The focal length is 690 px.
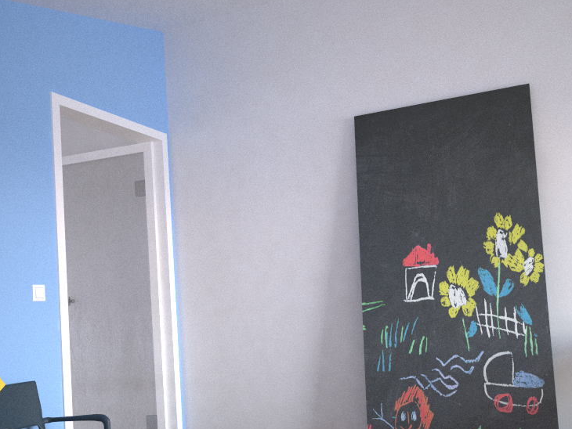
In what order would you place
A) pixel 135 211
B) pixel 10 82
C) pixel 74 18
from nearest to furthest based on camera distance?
pixel 10 82 < pixel 74 18 < pixel 135 211

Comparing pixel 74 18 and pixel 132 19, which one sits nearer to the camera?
pixel 74 18

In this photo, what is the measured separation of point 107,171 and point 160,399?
153 cm

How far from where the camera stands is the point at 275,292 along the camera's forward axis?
4.16 m

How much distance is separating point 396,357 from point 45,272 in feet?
6.06

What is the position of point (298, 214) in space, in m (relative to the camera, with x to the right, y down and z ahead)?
(0.07, 0.00, 4.15)

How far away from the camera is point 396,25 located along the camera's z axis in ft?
13.2

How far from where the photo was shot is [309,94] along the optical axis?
420cm

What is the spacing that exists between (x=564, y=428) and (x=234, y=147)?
8.12 ft

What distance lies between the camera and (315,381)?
3.99 metres

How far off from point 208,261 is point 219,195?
1.38 feet

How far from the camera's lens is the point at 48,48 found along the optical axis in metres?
3.67

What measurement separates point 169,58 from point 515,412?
3057 mm

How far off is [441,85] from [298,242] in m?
1.20

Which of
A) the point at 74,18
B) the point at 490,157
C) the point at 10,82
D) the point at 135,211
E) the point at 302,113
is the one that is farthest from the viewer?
the point at 135,211

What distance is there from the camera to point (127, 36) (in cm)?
432

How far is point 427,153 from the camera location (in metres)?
3.80

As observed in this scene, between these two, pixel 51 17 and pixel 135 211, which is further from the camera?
pixel 135 211

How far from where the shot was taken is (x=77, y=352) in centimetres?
455

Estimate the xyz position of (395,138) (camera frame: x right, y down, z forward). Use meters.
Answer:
(0.61, -0.42, 3.90)

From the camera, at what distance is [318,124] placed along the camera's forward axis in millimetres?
4157

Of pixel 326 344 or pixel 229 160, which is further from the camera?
pixel 229 160

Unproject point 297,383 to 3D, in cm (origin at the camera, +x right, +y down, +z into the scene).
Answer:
(7, 100, 403)
